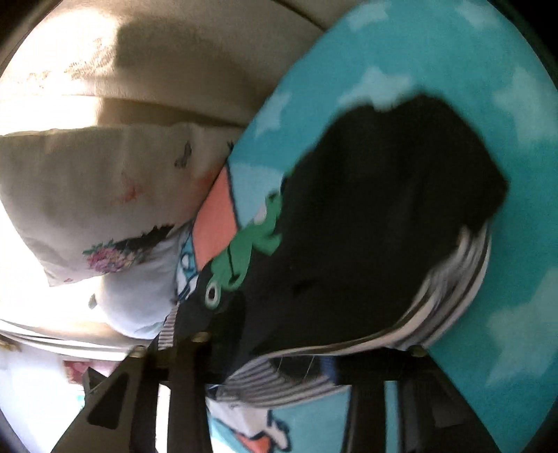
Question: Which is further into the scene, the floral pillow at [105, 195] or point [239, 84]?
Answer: Point [239, 84]

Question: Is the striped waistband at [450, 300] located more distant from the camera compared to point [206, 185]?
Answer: No

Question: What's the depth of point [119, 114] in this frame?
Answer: Around 5.4 inches

